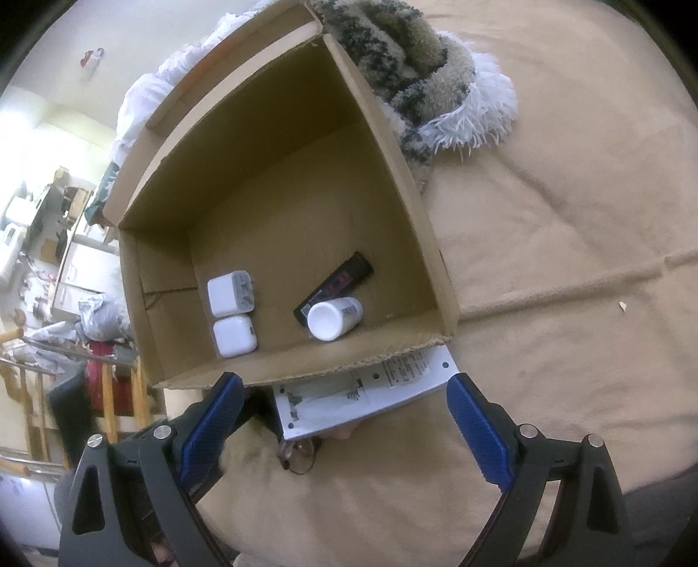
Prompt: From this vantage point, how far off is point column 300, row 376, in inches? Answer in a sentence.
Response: Point column 300, row 376 lies at roughly 5.0 in from the camera.

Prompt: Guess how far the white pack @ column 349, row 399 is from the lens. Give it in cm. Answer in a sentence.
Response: The z-distance from the camera to the white pack @ column 349, row 399 is 16.2 cm.

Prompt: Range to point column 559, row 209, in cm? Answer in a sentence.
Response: Looking through the camera, point column 559, row 209 is about 14.4 cm away.

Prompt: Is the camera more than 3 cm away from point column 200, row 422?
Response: Yes.

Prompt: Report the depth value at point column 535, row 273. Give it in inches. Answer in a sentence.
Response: The range from the camera to point column 535, row 273 is 5.9 in.

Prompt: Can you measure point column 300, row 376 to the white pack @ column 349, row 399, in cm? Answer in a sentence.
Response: Point column 300, row 376 and the white pack @ column 349, row 399 are 4.9 cm apart.

